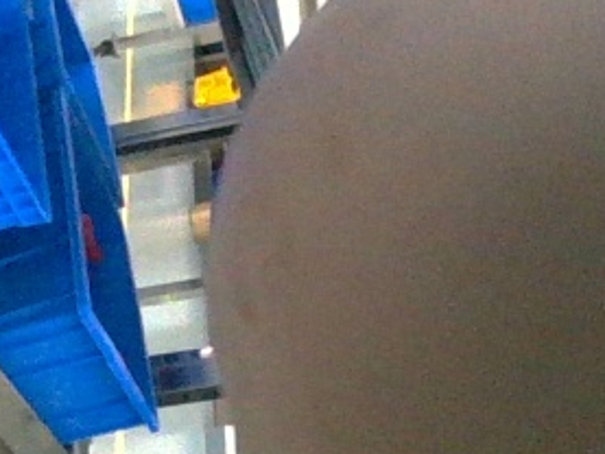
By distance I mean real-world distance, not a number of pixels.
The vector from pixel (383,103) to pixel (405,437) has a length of 2 cm.
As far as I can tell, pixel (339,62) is 7 cm from the camera.
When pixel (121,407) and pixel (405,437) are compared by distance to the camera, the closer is pixel (405,437).
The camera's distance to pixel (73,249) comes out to 116 cm.
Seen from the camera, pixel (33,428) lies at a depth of 120 cm.
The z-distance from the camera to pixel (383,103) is 6 cm.
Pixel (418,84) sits 6 cm from the camera.
